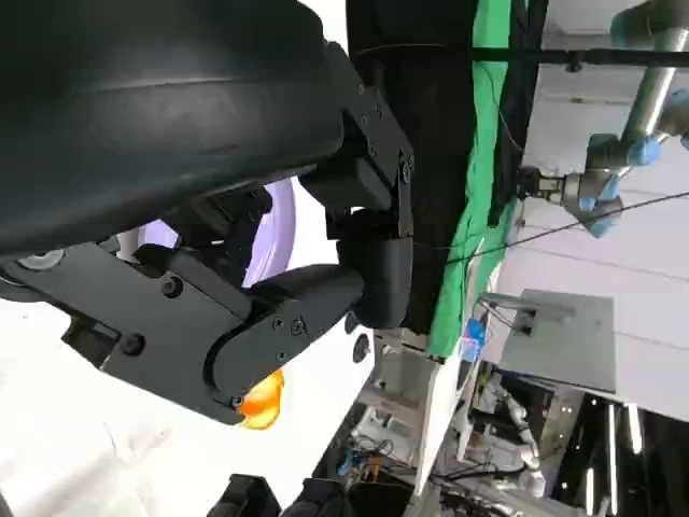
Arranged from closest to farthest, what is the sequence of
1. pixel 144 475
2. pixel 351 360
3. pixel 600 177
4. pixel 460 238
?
pixel 144 475
pixel 351 360
pixel 460 238
pixel 600 177

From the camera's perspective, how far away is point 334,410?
71.5cm

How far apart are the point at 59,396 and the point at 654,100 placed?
1425 mm

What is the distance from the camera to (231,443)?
47.2cm

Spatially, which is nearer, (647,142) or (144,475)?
(144,475)

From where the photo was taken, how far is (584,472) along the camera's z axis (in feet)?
11.329

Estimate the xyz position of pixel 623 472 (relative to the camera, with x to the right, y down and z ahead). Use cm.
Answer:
(215.2, 167.5, 329.3)

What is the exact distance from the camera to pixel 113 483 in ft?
1.097

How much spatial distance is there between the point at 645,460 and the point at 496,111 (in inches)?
138.17

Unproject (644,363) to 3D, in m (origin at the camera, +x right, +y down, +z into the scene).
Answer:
(1.395, 0.492, 1.987)

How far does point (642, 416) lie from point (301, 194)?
12.598ft

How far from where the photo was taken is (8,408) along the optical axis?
25.8cm

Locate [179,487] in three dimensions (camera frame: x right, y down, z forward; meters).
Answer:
(-0.164, 0.219, 0.403)

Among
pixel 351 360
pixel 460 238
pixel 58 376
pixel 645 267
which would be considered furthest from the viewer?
pixel 645 267

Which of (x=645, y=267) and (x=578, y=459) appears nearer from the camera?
(x=645, y=267)

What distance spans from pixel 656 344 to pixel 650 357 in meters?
0.071

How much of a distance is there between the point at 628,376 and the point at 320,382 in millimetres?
2003

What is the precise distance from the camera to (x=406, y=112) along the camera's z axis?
0.958 metres

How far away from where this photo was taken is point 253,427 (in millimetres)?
453

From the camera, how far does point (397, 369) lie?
233.5 cm

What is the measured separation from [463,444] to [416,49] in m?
2.007

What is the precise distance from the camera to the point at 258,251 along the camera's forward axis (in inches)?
17.79

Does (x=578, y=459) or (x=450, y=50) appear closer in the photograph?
(x=450, y=50)
